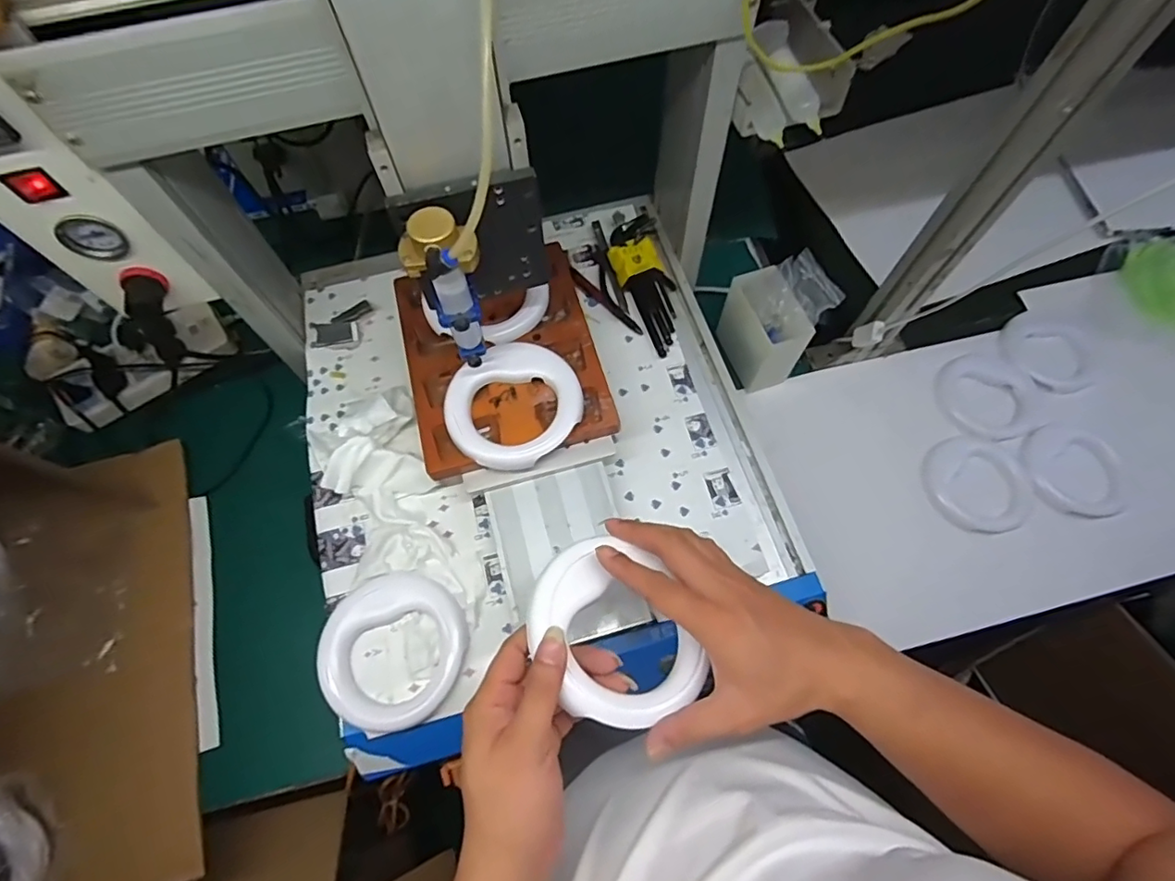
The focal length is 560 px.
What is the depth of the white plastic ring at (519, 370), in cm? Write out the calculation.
Endpoints: (443, 406), (584, 406)
True size ~ 13.8 cm
Apparent size = 584 - 443 = 141 px
Distance = focal length * true size / apparent size = 560 * 13.8 / 141 = 54.8 cm
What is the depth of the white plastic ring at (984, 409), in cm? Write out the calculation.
Endpoints: (935, 395), (1032, 395)
True size ~ 13.5 cm
Apparent size = 1032 - 935 = 97 px
Distance = focal length * true size / apparent size = 560 * 13.5 / 97 = 77.9 cm
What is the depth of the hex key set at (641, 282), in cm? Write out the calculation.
Endpoints: (620, 224), (666, 356)
True size ~ 16.4 cm
Apparent size = sqrt((666 - 620)**2 + (356 - 224)**2) = 140 px
Distance = focal length * true size / apparent size = 560 * 16.4 / 140 = 65.6 cm
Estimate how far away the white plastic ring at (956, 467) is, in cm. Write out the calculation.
Endpoints: (923, 485), (1028, 485)
True size ~ 14.0 cm
Apparent size = 1028 - 923 = 105 px
Distance = focal length * true size / apparent size = 560 * 14.0 / 105 = 74.7 cm
